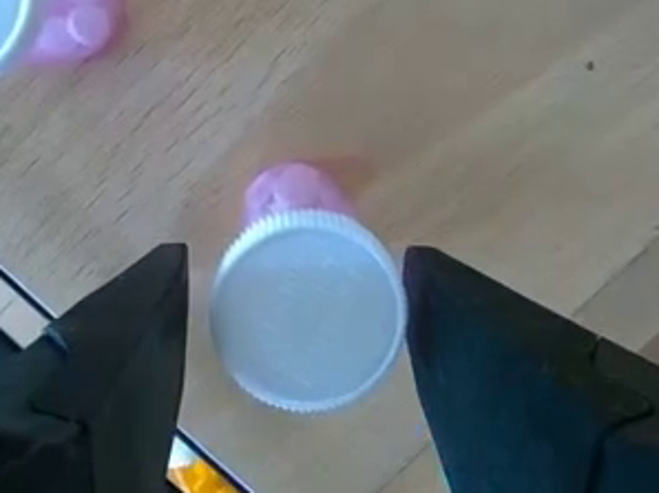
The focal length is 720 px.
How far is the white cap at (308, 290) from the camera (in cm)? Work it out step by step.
Physical size: about 2.7 cm
Edges: (308, 211), (308, 412)
Apparent size = 412 - 211 = 201 px
Depth = focal length * physical size / apparent size = 720 * 2.7 / 201 = 9.7 cm
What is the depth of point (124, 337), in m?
0.073
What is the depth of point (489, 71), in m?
0.149
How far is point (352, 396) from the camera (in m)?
0.095
